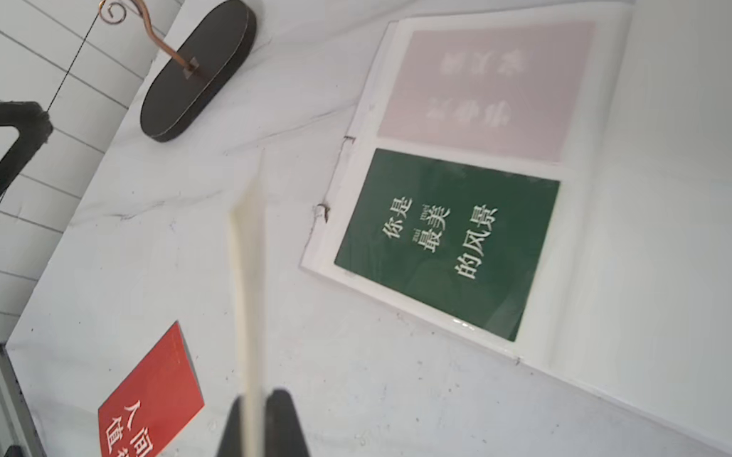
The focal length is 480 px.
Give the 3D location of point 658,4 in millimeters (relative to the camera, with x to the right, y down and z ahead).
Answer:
(192, -144, 355)

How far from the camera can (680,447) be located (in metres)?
0.300

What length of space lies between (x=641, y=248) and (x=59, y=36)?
2.396 ft

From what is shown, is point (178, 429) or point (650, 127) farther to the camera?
point (178, 429)

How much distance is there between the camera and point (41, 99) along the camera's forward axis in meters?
0.621

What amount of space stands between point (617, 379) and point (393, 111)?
0.240m

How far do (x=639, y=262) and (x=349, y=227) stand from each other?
19.8 cm

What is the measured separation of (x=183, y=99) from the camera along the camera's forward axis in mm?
586

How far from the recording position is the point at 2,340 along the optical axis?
692 mm

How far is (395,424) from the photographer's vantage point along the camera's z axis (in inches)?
14.40

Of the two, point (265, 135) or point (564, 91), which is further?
point (265, 135)

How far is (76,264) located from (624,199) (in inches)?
25.34

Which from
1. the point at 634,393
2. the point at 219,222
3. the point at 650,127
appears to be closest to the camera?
the point at 634,393

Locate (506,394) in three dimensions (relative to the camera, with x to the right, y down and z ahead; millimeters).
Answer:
(80, 92, 340)

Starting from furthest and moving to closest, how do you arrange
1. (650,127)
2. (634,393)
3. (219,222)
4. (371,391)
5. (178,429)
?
(219,222) → (178,429) → (371,391) → (650,127) → (634,393)

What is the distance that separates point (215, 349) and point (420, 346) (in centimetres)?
20.4

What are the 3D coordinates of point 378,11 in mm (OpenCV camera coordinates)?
(11, -213, 488)

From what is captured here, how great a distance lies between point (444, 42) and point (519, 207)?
0.523 ft

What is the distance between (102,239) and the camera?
61.4 cm

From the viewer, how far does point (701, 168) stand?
319 mm

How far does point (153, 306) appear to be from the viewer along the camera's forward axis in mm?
522

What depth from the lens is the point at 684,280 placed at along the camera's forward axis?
0.308m
